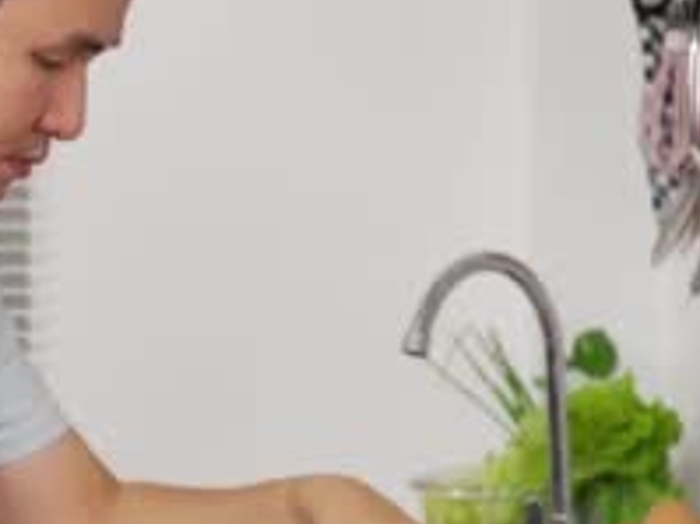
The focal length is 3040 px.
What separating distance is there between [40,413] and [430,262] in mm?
1706

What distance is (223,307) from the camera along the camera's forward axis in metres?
3.74

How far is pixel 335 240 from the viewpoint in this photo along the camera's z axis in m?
3.75

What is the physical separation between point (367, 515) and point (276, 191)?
177cm

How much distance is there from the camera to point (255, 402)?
374 centimetres

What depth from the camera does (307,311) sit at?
375 centimetres

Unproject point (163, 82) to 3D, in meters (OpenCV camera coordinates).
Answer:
(-0.23, -0.22, 3.71)

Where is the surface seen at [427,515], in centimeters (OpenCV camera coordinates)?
(8, 27, 327)

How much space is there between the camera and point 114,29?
1.83 m

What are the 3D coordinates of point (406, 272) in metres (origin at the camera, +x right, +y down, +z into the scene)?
(0.07, 0.01, 3.75)

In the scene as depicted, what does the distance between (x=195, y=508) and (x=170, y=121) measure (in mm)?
1661

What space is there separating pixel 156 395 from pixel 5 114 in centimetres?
194

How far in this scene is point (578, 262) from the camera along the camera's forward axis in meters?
3.47

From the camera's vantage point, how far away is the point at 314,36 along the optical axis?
12.3 feet

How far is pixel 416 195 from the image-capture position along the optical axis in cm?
375

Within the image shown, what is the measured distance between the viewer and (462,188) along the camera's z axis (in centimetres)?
375
